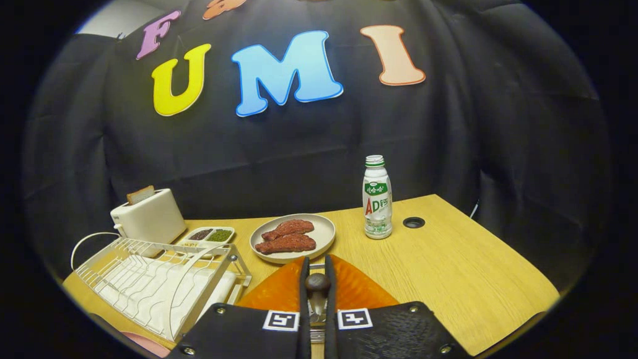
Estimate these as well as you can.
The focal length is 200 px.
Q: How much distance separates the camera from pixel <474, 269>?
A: Maybe 238mm.
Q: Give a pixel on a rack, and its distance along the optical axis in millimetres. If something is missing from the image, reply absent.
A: <163, 280>, 271mm
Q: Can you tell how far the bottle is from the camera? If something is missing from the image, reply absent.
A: Somewhere near 384mm.
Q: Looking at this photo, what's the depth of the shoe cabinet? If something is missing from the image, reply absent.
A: absent
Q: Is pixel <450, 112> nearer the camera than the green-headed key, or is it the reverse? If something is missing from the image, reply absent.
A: absent
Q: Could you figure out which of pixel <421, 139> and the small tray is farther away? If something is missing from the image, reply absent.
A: It's pixel <421, 139>.
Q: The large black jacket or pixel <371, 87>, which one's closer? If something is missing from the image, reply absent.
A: absent
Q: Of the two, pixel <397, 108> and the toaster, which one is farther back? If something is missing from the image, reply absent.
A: Farther: pixel <397, 108>
